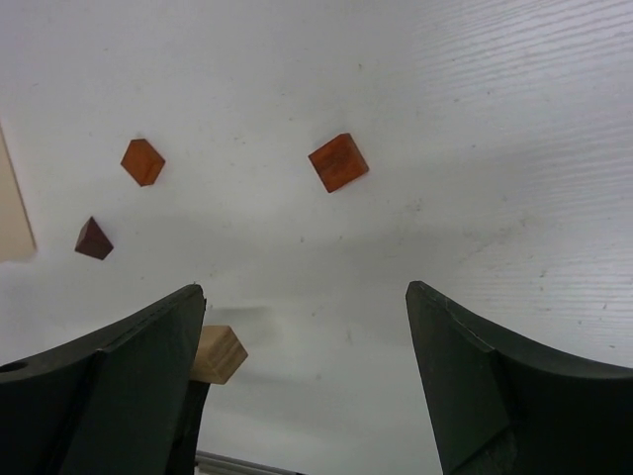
Question: From the camera's view, if a tape measure were pulled out from the light tan oblong block at (221, 353) to reach the gripper, which way would it extend, right or left?
Answer: Right

Question: After turning the image a quarter turn clockwise, would the light tan oblong block at (221, 353) sit below or above the dark brown cube at (339, 163)?
Answer: Above

